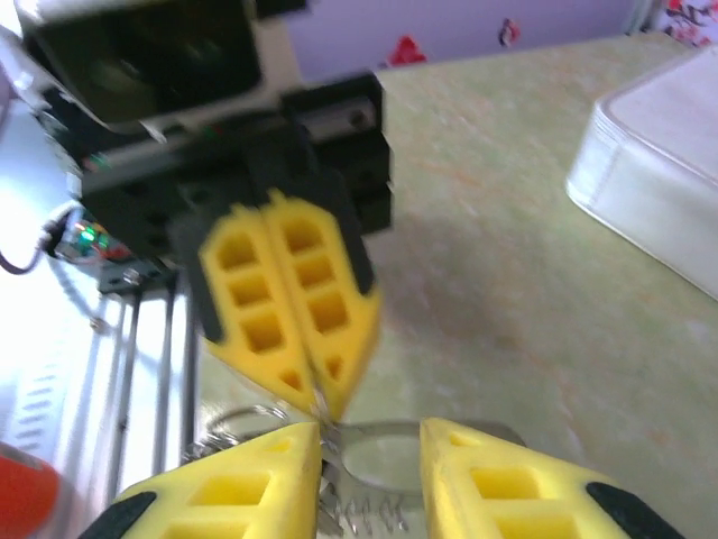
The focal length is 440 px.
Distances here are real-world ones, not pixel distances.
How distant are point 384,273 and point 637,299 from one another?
21.8 centimetres

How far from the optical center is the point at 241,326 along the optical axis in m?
0.121

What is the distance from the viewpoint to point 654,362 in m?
0.334

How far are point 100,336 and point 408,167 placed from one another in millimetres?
346

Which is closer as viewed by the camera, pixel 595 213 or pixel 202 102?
pixel 202 102

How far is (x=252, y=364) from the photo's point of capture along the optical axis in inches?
4.67

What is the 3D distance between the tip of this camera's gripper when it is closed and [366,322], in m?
0.038

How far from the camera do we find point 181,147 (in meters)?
0.138

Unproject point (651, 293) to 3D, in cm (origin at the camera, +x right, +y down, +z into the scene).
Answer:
(24.9, 2.0, 37.2)

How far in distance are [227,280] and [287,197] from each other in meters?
0.030

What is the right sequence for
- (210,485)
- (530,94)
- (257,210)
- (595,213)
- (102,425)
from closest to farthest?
(210,485) → (257,210) → (102,425) → (595,213) → (530,94)

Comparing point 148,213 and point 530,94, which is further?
point 530,94

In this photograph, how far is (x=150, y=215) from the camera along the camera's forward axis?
0.143 metres

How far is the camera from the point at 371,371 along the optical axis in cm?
34.0

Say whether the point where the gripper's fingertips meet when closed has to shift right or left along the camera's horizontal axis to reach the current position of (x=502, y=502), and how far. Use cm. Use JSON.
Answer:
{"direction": "right", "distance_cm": 1.8}

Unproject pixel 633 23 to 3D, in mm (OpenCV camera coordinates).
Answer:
(461, -420, 735)

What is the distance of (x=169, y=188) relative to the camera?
137mm

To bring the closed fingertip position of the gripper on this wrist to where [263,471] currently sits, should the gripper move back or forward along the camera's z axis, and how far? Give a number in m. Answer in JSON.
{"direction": "back", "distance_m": 0.022}

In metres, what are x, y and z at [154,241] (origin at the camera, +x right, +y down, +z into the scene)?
(-0.073, -0.010, 0.154)

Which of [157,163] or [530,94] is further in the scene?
[530,94]

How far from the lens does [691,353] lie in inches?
13.25

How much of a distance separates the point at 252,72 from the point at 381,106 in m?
0.061

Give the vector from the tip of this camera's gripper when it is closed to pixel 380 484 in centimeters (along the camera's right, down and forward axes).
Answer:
(1.1, 10.6, 19.6)

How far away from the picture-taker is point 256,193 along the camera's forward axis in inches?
5.22

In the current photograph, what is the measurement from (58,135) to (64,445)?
0.232 meters

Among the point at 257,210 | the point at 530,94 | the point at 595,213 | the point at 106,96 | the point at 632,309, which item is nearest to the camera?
the point at 106,96

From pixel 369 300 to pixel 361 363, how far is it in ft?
0.059
